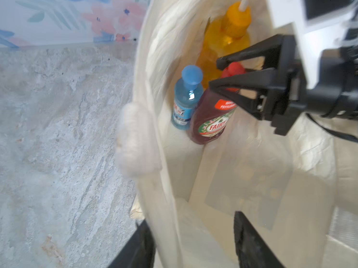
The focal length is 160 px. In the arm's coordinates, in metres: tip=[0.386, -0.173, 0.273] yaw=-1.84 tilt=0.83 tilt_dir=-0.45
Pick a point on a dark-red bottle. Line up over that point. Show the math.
Dark-red bottle: pixel (213, 123)
Spot straight below the gripper: (172, 196)
Gap right in the picture ≈ 0.055 m
Gap up in the picture ≈ 0.110 m
Picture right, in the arm's axes = (cos(yaw), sin(yaw)) = (cos(-1.84), sin(-1.84)) = (-0.266, -0.964)
Picture up, in the arm's axes = (-sin(yaw), cos(yaw)) = (0.964, -0.266)
Move = gap right * picture right + gap up * picture up = 0.055 * (-0.266, -0.964) + 0.110 * (0.964, -0.266) = (0.091, -0.082) m
Goal = tip + move = (0.386, -0.173) + (0.091, -0.082) = (0.477, -0.255) m
Distance to move = sqrt(0.091^2 + (-0.082)^2) = 0.122 m
Already lined up (within 0.02 m)? 0.122 >= 0.02, so no
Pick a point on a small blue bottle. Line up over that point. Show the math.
Small blue bottle: pixel (184, 99)
Spot straight below the gripper: (172, 196)
Gap right in the picture ≈ 0.006 m
Gap up in the picture ≈ 0.144 m
Picture right, in the arm's axes = (cos(yaw), sin(yaw)) = (cos(-1.84), sin(-1.84)) = (-0.266, -0.964)
Picture up, in the arm's axes = (-sin(yaw), cos(yaw)) = (0.964, -0.266)
Move = gap right * picture right + gap up * picture up = 0.006 * (-0.266, -0.964) + 0.144 * (0.964, -0.266) = (0.137, -0.044) m
Goal = tip + move = (0.386, -0.173) + (0.137, -0.044) = (0.523, -0.217) m
Distance to move = sqrt(0.137^2 + (-0.044)^2) = 0.144 m
Already lined up (within 0.02 m)? 0.144 >= 0.02, so no
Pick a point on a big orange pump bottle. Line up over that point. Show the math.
Big orange pump bottle: pixel (224, 38)
Spot straight below the gripper: (172, 196)
Gap right in the picture ≈ 0.052 m
Gap up in the picture ≈ 0.205 m
Picture right, in the arm's axes = (cos(yaw), sin(yaw)) = (cos(-1.84), sin(-1.84)) = (-0.266, -0.964)
Picture up, in the arm's axes = (-sin(yaw), cos(yaw)) = (0.964, -0.266)
Move = gap right * picture right + gap up * picture up = 0.052 * (-0.266, -0.964) + 0.205 * (0.964, -0.266) = (0.184, -0.105) m
Goal = tip + move = (0.386, -0.173) + (0.184, -0.105) = (0.570, -0.278) m
Distance to move = sqrt(0.184^2 + (-0.105)^2) = 0.212 m
Already lined up (within 0.02 m)? 0.212 >= 0.02, so no
